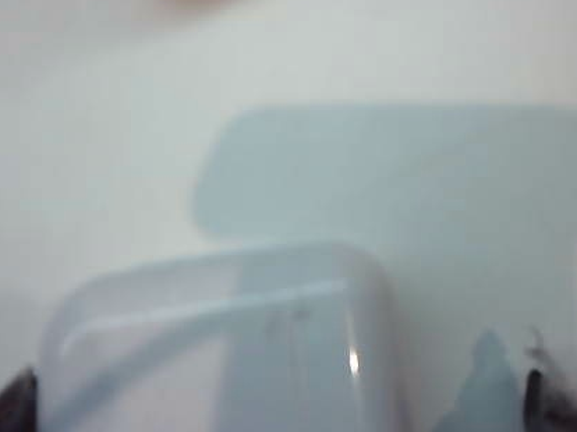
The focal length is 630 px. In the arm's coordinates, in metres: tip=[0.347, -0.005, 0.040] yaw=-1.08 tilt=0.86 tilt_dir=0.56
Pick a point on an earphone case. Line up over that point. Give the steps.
Earphone case: pixel (222, 368)
Going straight down, the gripper lands at: (281, 398)
Offset right in the picture ~ -0.007 m
Offset up in the picture ~ 0.005 m
Picture right, in the arm's axes = (cos(yaw), sin(yaw)) = (cos(-1.08), sin(-1.08)) = (0.471, -0.882)
Picture up, in the arm's axes = (-sin(yaw), cos(yaw)) = (0.882, 0.471)
Move = offset right * picture right + offset up * picture up = -0.007 * (0.471, -0.882) + 0.005 * (0.882, 0.471) = (0.001, 0.009) m
Goal = tip + move = (0.347, -0.005) + (0.001, 0.009) = (0.348, 0.004) m
Distance to move = sqrt(0.001**2 + 0.009**2) = 0.009 m
Lined up before the move (within 0.02 m)? 0.009 < 0.02, so yes
